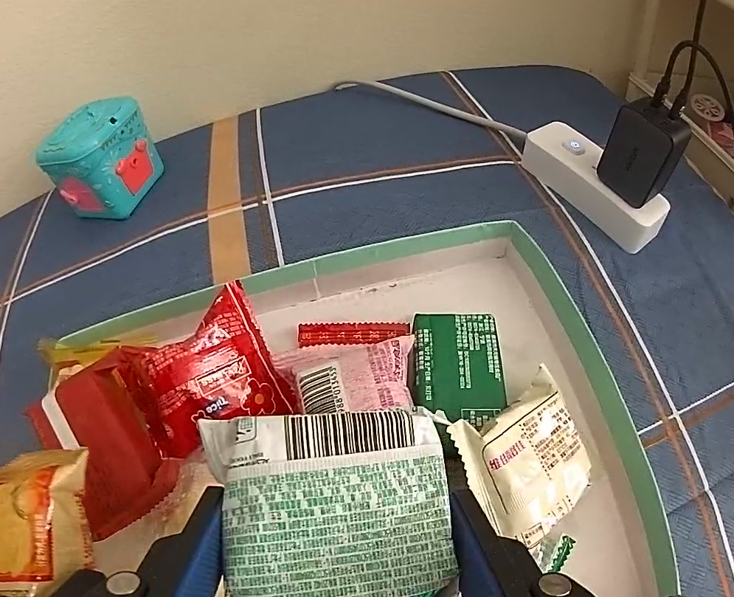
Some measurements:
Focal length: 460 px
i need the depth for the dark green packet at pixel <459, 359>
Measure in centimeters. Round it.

about 21 cm

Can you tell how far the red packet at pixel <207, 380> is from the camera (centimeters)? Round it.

about 20 cm

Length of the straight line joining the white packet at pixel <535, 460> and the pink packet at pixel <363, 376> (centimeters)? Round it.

about 8 cm

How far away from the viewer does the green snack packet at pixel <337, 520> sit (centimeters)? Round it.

about 9 cm

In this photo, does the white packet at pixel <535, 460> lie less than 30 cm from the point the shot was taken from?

yep

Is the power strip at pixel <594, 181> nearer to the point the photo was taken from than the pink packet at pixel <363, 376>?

nope

